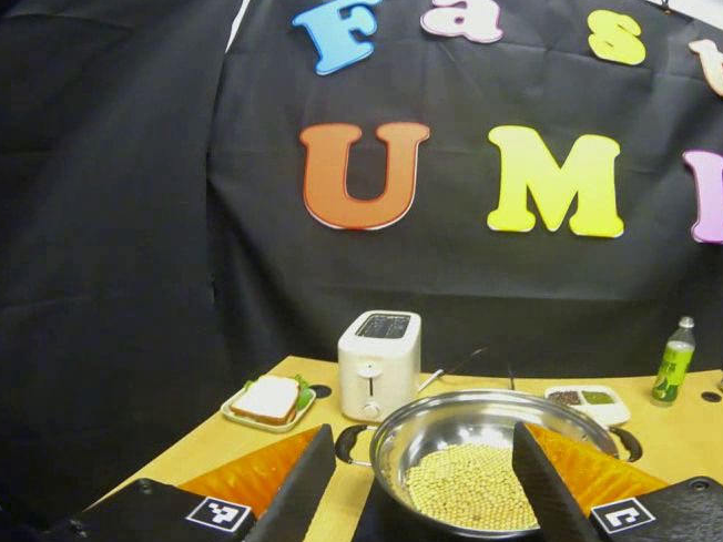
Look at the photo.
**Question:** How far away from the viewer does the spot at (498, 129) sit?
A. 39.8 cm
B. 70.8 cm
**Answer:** B

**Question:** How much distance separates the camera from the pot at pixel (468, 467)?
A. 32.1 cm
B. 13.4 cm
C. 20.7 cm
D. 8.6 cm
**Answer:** A

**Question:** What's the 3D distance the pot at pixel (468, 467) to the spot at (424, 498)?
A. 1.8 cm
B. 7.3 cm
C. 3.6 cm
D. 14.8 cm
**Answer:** B

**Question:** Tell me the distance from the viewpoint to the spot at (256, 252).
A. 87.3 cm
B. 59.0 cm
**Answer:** A

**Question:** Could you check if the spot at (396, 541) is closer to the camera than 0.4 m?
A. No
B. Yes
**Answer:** B

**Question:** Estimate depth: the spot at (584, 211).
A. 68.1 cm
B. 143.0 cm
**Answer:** A

